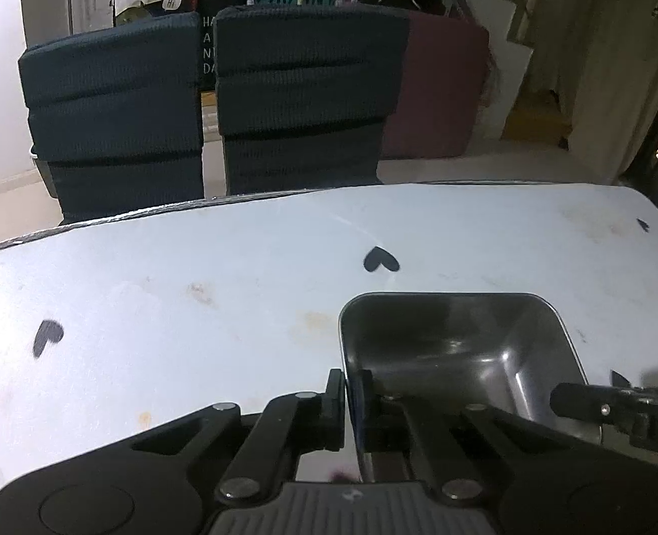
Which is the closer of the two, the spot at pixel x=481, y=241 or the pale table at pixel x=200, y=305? The pale table at pixel x=200, y=305
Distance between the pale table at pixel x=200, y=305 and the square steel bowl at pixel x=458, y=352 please 6.4 in
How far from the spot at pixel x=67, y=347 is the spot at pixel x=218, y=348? 4.2 in
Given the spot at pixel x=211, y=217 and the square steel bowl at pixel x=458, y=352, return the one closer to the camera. The square steel bowl at pixel x=458, y=352
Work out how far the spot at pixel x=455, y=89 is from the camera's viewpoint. 61.3 in
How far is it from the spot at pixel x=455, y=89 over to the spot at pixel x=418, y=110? 8.8 in
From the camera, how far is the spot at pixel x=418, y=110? 61.3 in
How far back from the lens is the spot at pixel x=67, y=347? 7.9 in
